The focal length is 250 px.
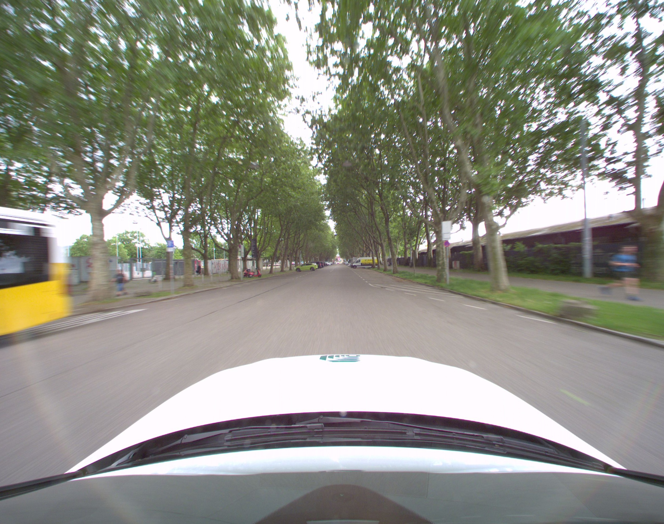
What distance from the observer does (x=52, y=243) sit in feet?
20.7

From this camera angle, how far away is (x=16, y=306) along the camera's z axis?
216 inches

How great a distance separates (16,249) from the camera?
5.73 meters

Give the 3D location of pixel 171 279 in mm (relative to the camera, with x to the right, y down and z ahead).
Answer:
(-17253, 1951, 25949)

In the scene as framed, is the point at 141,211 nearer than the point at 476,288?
No

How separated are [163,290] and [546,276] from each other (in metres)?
26.4

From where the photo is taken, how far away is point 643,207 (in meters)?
11.8

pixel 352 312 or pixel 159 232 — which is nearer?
pixel 352 312

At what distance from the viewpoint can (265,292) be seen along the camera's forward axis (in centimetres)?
1387

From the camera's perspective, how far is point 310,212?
3846cm

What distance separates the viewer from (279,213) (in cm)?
3188

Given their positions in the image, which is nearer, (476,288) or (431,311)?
(431,311)

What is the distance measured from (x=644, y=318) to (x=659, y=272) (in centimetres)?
888

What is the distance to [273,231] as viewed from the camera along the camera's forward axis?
59.6 m

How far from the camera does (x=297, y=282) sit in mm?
20999

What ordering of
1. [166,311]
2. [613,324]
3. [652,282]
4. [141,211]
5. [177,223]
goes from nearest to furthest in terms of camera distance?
[613,324] < [166,311] < [652,282] < [141,211] < [177,223]

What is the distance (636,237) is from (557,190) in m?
15.5

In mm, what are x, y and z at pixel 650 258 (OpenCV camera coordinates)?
(14248, -94, 11278)

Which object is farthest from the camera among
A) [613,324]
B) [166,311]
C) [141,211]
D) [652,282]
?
[141,211]

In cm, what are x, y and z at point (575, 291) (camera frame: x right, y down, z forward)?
(1032, 132, 1073)

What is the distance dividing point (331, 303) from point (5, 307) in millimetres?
7943

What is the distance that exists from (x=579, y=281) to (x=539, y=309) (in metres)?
9.06

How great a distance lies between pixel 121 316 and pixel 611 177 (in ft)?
80.9
